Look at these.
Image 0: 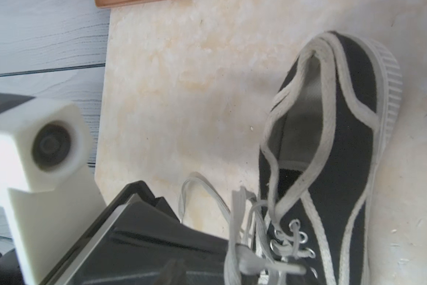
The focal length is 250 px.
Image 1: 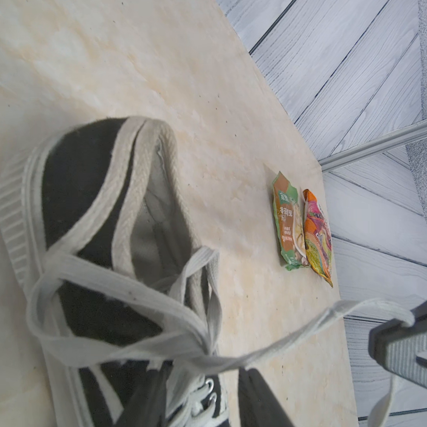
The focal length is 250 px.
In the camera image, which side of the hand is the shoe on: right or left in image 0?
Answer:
Right
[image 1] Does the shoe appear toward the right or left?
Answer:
Left
